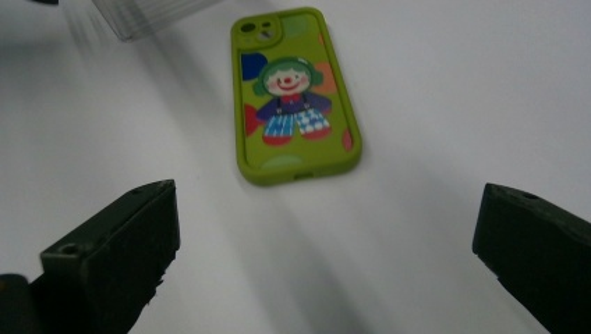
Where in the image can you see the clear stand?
(147, 14)

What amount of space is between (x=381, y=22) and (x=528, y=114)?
128mm

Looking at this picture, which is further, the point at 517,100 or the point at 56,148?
the point at 56,148

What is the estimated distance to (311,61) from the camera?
216 mm

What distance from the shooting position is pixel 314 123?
0.189m

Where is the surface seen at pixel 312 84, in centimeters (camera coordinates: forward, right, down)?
(20.6, 1.2, -5.6)

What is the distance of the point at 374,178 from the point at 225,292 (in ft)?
0.339

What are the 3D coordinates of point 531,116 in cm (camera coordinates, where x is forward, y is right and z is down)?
(18.8, 14.8, -3.2)

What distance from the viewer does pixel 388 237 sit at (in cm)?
16.1

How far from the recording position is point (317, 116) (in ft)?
0.628

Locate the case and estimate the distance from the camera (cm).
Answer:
[297, 98], 20.0 cm

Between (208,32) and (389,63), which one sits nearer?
(389,63)

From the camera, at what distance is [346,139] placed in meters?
0.181

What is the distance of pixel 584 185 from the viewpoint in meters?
0.163

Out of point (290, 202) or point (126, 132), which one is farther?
point (126, 132)

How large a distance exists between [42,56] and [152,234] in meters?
0.300

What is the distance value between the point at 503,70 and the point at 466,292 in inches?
6.17

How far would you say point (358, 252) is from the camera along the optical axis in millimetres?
159

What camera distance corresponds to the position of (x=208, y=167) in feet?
0.639
